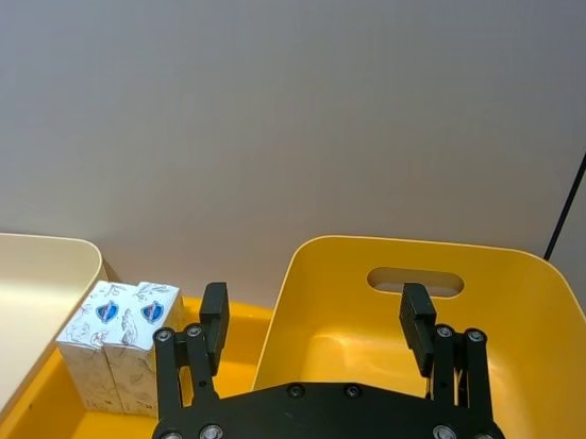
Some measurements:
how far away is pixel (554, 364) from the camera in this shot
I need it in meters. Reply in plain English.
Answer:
The distance between the lens and pixel (554, 364) is 0.299m.
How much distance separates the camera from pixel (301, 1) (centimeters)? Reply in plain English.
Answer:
From where the picture was taken, pixel (301, 1) is about 24.7cm away.
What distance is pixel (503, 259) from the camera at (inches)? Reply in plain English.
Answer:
The depth of pixel (503, 259) is 13.0in.
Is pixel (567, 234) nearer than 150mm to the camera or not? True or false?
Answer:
False
